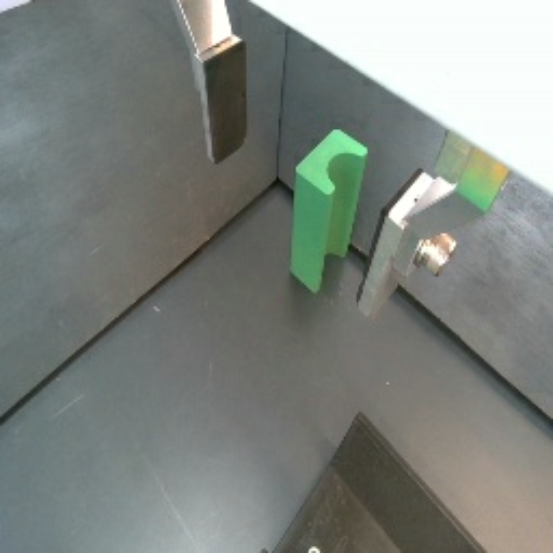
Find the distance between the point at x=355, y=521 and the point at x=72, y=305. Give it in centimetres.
27.2cm.

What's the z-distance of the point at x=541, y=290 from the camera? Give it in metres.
0.279m.

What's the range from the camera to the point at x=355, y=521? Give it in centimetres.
24.3cm.

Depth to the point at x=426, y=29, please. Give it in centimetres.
6.6cm.

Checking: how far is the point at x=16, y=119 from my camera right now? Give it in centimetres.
27.6cm.

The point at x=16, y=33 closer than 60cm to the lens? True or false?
True.

